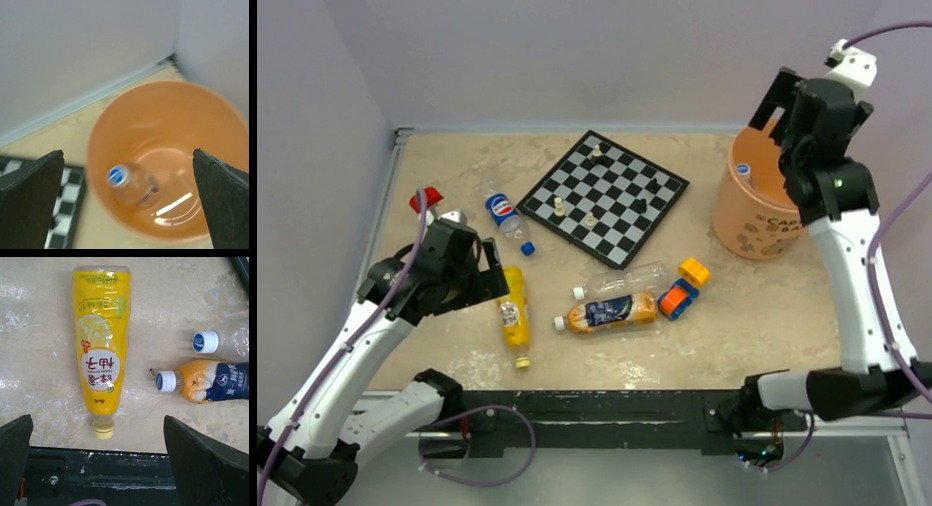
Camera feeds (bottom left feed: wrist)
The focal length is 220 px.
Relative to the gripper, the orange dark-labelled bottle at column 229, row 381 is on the right.
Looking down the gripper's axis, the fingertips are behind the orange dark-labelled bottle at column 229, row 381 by 12.7 cm.
